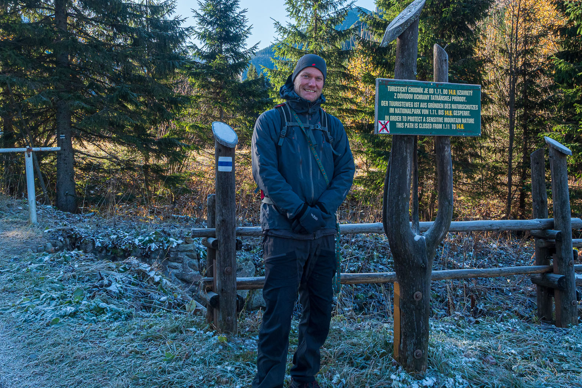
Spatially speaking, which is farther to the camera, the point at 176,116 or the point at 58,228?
the point at 176,116

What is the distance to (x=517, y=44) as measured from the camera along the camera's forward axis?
44.9ft

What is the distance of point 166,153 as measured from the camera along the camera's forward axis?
11.4m

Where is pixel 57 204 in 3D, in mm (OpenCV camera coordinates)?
(-6340, 286, 10773)

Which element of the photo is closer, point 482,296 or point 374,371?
point 374,371

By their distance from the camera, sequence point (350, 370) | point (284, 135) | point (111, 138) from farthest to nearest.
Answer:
point (111, 138)
point (350, 370)
point (284, 135)

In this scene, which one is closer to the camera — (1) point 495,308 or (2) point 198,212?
(1) point 495,308

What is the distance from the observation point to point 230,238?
4.26 metres

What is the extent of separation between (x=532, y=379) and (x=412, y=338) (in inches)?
44.7

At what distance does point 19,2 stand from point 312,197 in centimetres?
1087

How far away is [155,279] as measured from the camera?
5.91 meters

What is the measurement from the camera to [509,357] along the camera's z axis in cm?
399

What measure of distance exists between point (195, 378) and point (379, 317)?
3671 mm

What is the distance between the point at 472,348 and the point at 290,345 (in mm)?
1817

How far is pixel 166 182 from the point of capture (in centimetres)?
1185

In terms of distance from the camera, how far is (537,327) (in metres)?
5.09

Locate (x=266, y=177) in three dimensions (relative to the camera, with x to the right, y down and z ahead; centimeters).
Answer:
(-18, -12, 288)

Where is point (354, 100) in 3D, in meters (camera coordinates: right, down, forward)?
(2.30, -3.42, 14.91)

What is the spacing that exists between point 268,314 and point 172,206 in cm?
937

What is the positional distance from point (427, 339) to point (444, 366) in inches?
12.0

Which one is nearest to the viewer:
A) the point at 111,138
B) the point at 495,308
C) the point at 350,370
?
the point at 350,370

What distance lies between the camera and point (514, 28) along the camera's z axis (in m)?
13.9

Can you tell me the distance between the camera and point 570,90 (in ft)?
37.4
